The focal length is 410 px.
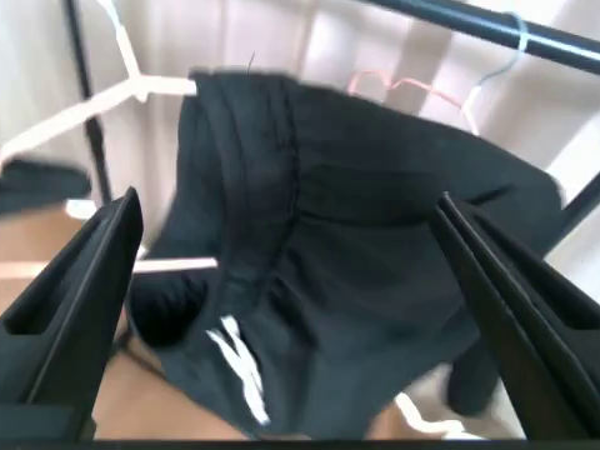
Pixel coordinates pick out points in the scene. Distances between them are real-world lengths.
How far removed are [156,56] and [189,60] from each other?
95 mm

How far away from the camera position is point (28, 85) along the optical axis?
116.8 centimetres

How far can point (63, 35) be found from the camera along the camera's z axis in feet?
3.191

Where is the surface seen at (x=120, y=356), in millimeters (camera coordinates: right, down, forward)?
(-613, 452, 1306)

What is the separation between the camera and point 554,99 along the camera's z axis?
625 millimetres

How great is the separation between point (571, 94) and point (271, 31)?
0.491 m

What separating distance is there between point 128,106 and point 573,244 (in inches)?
41.26

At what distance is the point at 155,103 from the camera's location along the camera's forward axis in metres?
0.981

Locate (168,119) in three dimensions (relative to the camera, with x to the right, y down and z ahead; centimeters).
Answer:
(-33.9, -27.1, 99.8)

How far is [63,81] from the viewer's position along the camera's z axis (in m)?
1.094

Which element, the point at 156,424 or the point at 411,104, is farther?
the point at 156,424

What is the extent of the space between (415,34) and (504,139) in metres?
0.226

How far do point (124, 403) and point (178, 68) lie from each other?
1.026 metres

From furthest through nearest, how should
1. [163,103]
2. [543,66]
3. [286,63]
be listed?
[163,103] → [286,63] → [543,66]

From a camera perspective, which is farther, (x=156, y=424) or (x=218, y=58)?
(x=156, y=424)

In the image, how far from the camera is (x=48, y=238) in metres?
1.568

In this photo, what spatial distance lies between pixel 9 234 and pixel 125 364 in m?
0.787

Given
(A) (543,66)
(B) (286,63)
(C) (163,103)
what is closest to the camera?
(A) (543,66)

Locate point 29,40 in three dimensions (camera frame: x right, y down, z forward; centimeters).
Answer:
(-75.5, -51.7, 103.4)

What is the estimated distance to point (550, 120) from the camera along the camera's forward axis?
2.110 ft

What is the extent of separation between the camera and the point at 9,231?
60.52 inches

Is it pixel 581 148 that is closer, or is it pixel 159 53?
pixel 581 148

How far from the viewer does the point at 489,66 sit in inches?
25.36
